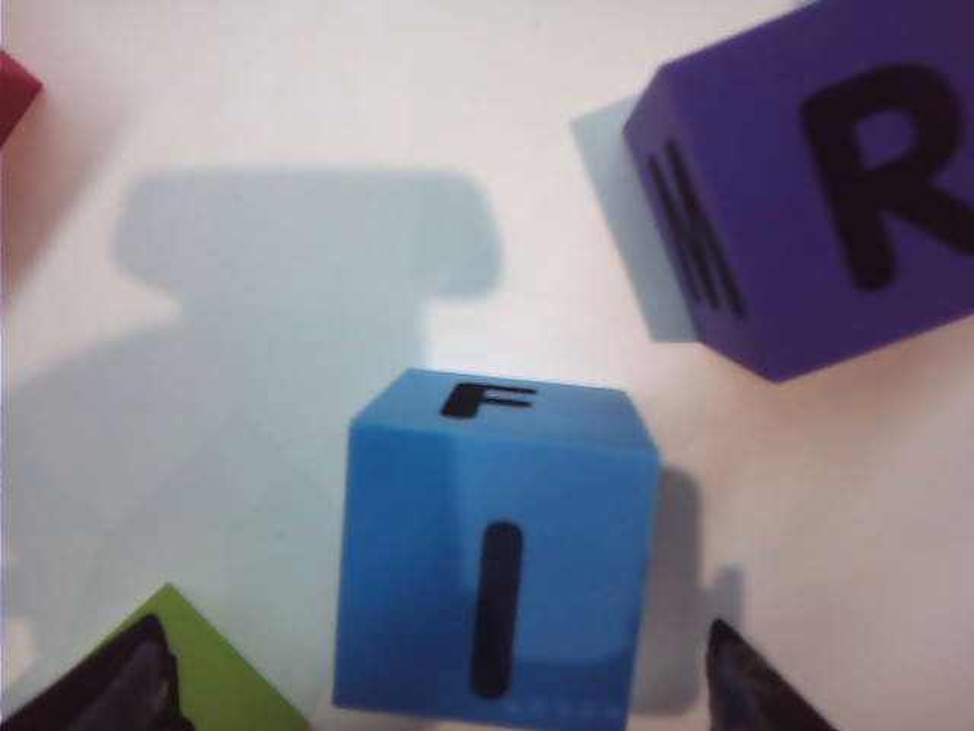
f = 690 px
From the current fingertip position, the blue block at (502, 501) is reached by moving 1.0 cm to the right, 0.7 cm up and 2.1 cm forward.
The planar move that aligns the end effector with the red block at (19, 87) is 9.5 cm to the left and 6.0 cm up.
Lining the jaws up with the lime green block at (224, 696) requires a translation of 5.5 cm to the left and 6.5 cm down.
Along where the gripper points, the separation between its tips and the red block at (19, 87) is 9.3 cm.
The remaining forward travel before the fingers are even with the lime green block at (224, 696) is 3.8 cm.
